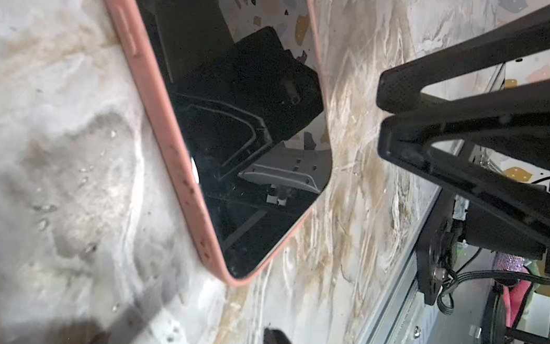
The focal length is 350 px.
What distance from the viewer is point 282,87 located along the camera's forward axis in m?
0.129

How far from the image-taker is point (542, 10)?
0.464 feet

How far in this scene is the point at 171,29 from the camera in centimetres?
8.5

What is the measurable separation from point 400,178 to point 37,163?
0.818 feet

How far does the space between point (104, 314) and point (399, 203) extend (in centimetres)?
23.3

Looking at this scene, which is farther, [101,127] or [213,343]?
[213,343]

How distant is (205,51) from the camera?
97mm

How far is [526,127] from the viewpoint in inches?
4.68

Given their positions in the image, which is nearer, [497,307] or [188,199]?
[188,199]

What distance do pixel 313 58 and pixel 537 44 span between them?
0.070 metres

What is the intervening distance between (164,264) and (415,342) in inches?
12.36

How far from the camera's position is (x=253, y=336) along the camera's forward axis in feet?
0.490

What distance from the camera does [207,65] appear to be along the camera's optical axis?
0.321 feet

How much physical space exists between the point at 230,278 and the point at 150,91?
63 millimetres

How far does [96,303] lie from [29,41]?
0.063 metres

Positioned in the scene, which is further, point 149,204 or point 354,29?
point 354,29

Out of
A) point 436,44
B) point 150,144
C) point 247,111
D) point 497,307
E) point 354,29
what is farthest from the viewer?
point 497,307

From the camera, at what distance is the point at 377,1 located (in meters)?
0.212

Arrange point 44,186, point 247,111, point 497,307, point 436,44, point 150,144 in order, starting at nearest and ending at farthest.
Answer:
point 44,186 < point 150,144 < point 247,111 < point 436,44 < point 497,307

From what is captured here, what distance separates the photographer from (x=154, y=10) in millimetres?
80

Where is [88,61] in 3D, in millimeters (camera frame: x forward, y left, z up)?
(76, 45, 25)

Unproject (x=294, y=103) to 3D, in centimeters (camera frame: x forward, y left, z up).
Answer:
(13.6, -0.6, 2.4)

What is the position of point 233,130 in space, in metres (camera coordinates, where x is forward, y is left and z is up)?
(0.110, 0.014, 0.012)
